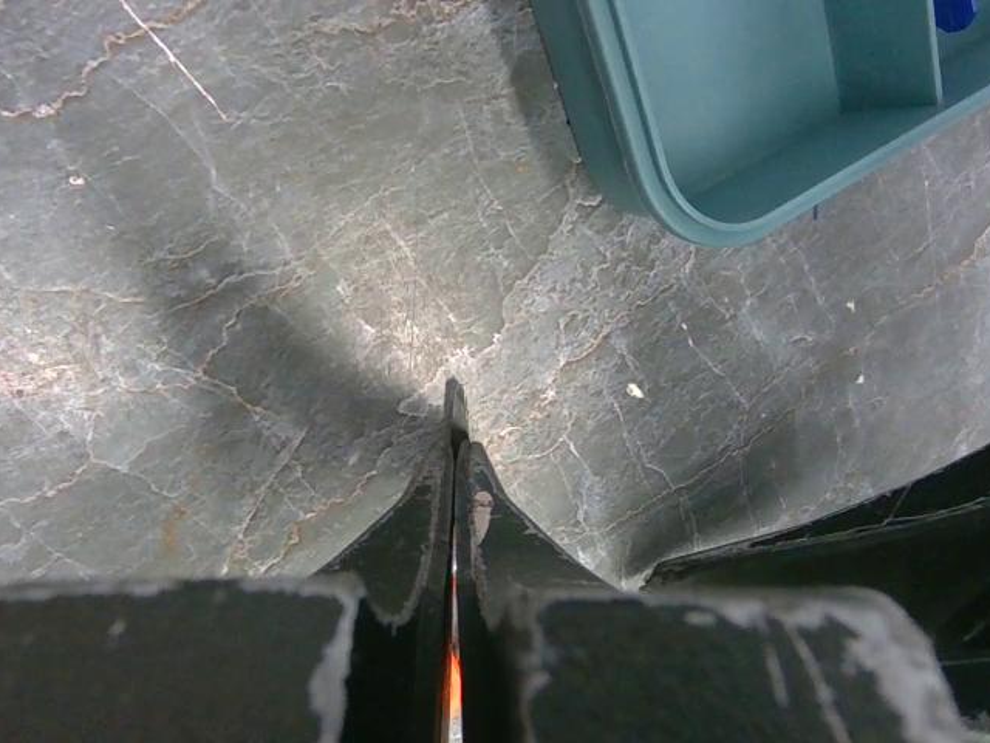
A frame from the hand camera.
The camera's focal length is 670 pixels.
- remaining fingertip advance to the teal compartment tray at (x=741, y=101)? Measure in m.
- 0.066 m
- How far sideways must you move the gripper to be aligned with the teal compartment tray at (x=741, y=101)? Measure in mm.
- 67 mm right
